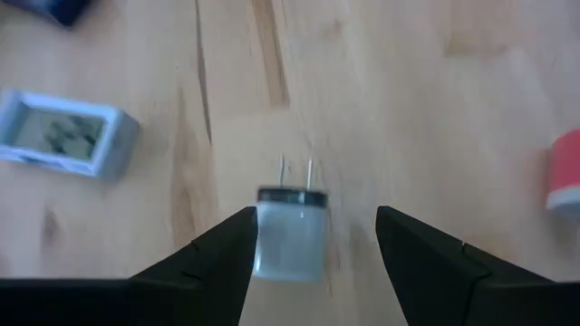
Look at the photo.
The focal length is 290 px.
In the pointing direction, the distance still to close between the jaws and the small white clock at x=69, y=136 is 4 centimeters.
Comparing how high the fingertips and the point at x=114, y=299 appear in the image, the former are higher.
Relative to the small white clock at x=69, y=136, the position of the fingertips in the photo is lower.
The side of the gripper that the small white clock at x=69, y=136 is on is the left.
